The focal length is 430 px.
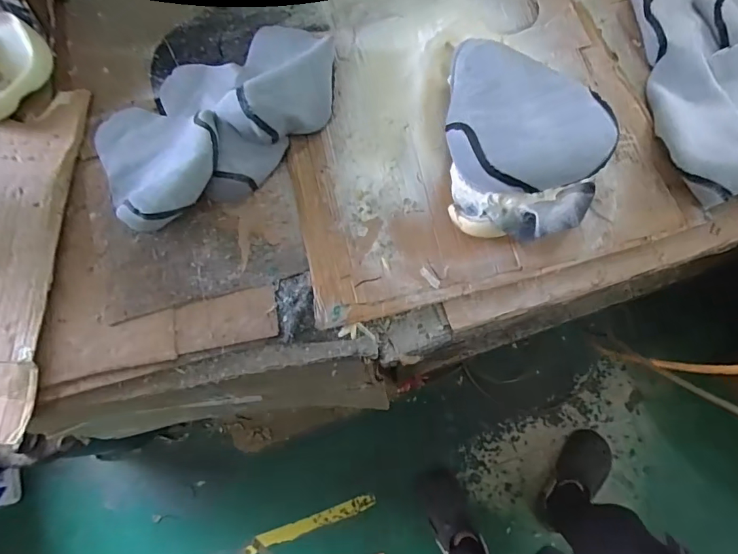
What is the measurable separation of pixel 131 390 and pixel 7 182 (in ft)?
1.488

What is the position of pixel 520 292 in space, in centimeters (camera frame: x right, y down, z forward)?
(23.6, 2.4, 67.4)

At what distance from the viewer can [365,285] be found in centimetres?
67.0

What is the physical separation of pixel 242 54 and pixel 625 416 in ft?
4.509

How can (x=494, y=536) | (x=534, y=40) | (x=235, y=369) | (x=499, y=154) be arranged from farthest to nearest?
1. (x=494, y=536)
2. (x=534, y=40)
3. (x=235, y=369)
4. (x=499, y=154)

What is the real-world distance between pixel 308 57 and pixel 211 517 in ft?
4.316

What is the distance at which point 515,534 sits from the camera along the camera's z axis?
1203mm

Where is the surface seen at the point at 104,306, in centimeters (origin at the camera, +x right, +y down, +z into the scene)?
(-43.4, 4.8, 71.1)

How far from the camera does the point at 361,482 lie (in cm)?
128.9

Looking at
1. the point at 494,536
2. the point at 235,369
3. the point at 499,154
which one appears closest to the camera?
the point at 499,154

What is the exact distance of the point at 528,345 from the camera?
4.449ft

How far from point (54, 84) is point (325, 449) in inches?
44.15

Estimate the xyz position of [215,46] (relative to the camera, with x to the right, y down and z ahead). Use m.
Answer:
(-0.300, -0.451, 0.847)

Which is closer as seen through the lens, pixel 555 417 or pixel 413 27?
pixel 413 27

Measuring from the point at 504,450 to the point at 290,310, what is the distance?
35.97 inches

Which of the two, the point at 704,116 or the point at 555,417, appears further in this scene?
the point at 555,417

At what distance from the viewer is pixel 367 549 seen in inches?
48.27

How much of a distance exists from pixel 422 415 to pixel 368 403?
1.340 feet

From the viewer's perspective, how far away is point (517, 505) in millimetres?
1228

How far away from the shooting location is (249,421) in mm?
1326

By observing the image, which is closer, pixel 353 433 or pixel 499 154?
pixel 499 154

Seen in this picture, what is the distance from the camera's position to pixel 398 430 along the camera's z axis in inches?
52.08

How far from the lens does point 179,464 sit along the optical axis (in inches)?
52.85
